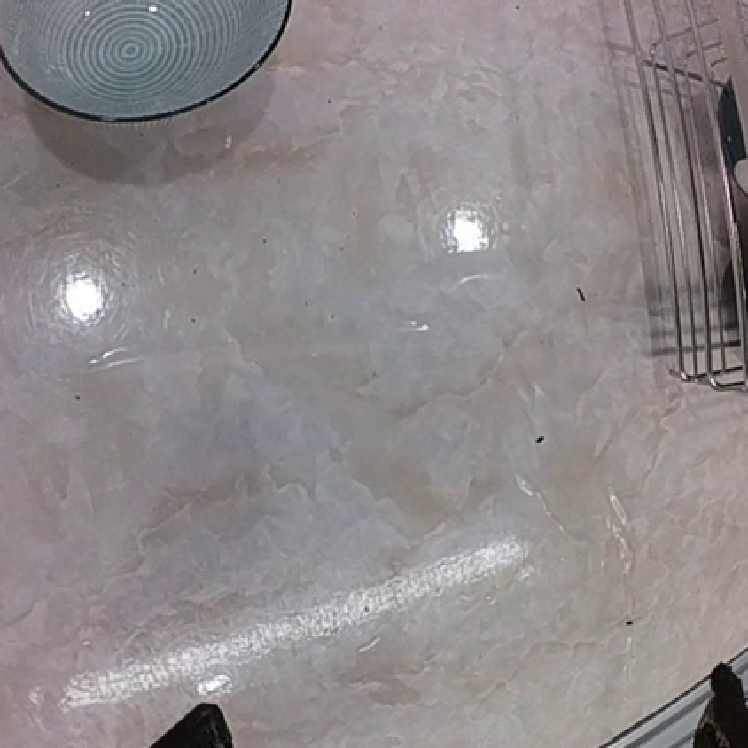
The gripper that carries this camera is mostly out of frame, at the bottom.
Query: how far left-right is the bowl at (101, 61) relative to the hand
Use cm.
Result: Left: 15.3cm
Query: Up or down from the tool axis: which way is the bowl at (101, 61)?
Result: Up
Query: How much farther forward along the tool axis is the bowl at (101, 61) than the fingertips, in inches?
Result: 7.7in
